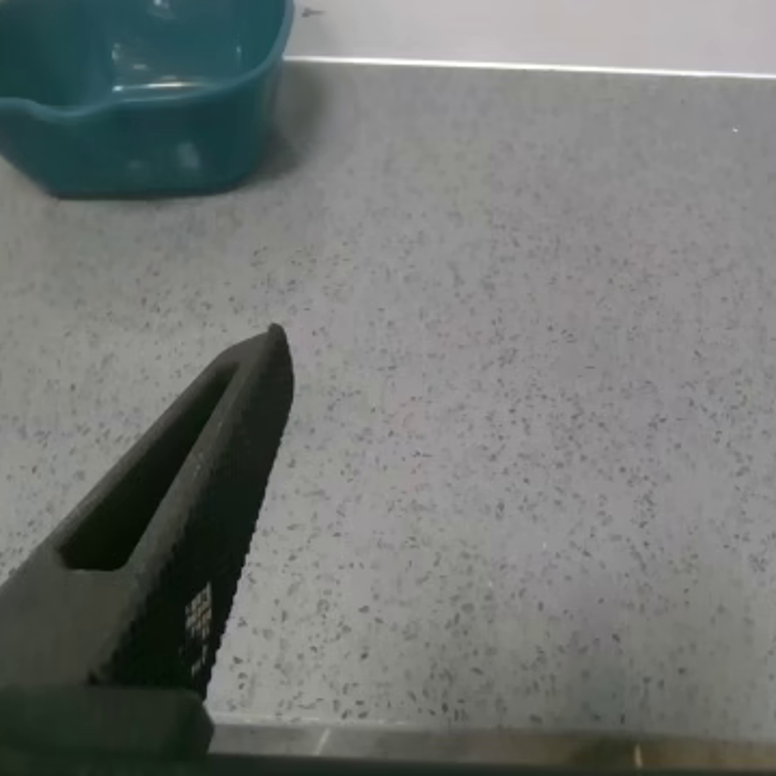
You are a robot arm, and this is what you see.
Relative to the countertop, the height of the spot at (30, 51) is 5.3 cm.
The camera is 26.0 cm above the countertop.
